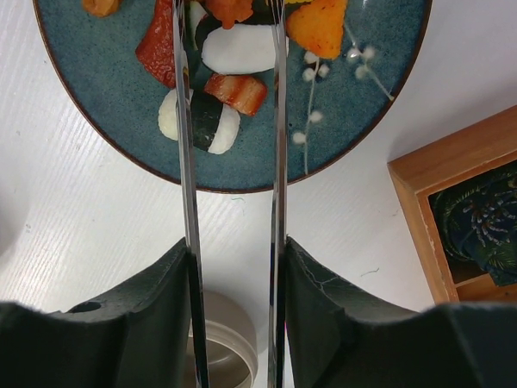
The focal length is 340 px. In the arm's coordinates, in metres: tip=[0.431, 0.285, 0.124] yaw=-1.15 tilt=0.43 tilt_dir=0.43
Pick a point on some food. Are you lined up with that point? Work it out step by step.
Food: at (239, 91)
Spot straight below the gripper: (238, 170)
Gap right in the picture: about 0.001 m
Gap up in the picture: about 0.052 m
Picture right, in the arm's axes = (cos(yaw), sin(yaw)) = (cos(-1.15), sin(-1.15)) = (0.408, -0.913)
Picture up, in the arm's axes = (-sin(yaw), cos(yaw)) = (0.913, 0.408)
Move = gap right * picture right + gap up * picture up = 0.001 * (0.408, -0.913) + 0.052 * (0.913, 0.408) = (0.048, 0.020) m
New position = tip + move = (0.431, 0.285) + (0.048, 0.020) = (0.479, 0.305) m
Distance to move = sqrt(0.048^2 + 0.020^2) = 0.052 m
Lined up (within 0.02 m)? 0.052 >= 0.02, so no
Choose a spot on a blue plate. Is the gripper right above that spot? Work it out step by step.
Blue plate: at (90, 48)
Spot straight below the gripper: (238, 170)
Gap right in the picture: about -0.087 m
Gap up in the picture: about 0.075 m
Picture right, in the arm's axes = (cos(yaw), sin(yaw)) = (cos(-1.15), sin(-1.15)) = (0.408, -0.913)
Picture up, in the arm's axes = (-sin(yaw), cos(yaw)) = (0.913, 0.408)
Move = gap right * picture right + gap up * picture up = -0.087 * (0.408, -0.913) + 0.075 * (0.913, 0.408) = (0.033, 0.110) m
New position = tip + move = (0.431, 0.285) + (0.033, 0.110) = (0.464, 0.395) m
Distance to move = sqrt(0.033^2 + 0.110^2) = 0.115 m
Lined up (within 0.02 m)? 0.115 >= 0.02, so no
